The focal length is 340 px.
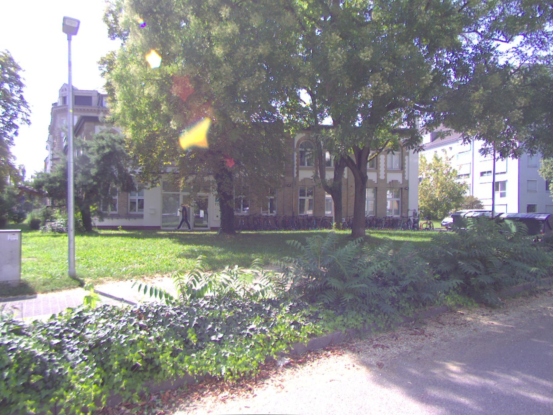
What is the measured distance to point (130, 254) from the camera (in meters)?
9.05

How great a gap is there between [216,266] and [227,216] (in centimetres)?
1035

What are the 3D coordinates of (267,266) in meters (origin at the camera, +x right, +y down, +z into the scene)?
(-0.23, 1.32, 7.99)

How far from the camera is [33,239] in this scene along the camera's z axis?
41.8 ft

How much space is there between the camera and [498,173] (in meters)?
48.0

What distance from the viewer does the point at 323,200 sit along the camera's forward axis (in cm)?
2699

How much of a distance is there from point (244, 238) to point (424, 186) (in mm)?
35850

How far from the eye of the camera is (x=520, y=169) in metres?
45.9

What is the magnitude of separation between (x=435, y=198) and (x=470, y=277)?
40.1 meters

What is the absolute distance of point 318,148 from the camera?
1256 cm

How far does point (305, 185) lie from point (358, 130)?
20711mm

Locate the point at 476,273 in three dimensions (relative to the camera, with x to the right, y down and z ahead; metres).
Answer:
(3.03, 0.96, 5.31)

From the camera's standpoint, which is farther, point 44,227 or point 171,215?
point 171,215

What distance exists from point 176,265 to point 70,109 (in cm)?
369

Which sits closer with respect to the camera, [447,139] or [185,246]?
[185,246]

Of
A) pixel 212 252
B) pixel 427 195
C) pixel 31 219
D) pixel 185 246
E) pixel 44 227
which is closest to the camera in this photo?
pixel 212 252

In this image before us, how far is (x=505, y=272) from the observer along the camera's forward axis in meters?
5.51

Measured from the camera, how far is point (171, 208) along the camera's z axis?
81.4ft

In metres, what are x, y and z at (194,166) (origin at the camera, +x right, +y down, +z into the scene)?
(-3.50, -1.68, 14.41)

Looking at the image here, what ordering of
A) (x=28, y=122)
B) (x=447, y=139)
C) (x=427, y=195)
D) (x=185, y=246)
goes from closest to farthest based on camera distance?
(x=185, y=246) → (x=28, y=122) → (x=427, y=195) → (x=447, y=139)

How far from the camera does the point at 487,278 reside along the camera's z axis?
5.32 m

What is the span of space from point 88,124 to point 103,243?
15.9 m

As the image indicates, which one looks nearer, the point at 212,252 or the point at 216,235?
the point at 212,252
